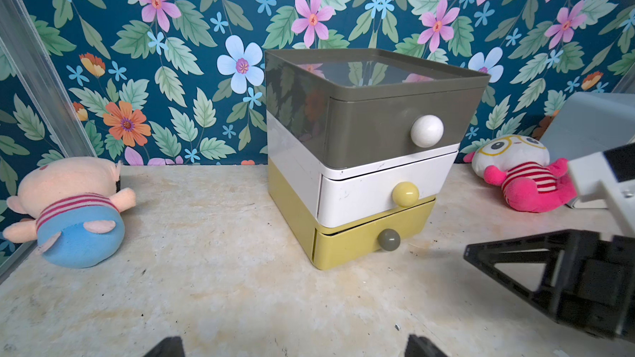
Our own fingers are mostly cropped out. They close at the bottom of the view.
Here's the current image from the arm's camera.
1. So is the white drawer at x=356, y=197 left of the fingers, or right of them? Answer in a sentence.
The lateral correction needed for the white drawer at x=356, y=197 is to the right.
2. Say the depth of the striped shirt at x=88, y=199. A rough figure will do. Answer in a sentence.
The estimated depth of the striped shirt at x=88, y=199 from the camera is 30 cm.
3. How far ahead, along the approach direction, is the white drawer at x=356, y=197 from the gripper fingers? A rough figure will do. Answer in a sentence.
Depth-wise, along the approach, the white drawer at x=356, y=197 lies in front of the fingers by 18 cm.
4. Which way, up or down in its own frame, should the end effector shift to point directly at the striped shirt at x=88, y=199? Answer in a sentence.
In the gripper's frame, the vertical direction toward the striped shirt at x=88, y=199 is down.
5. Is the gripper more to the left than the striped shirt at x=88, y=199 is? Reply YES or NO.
NO
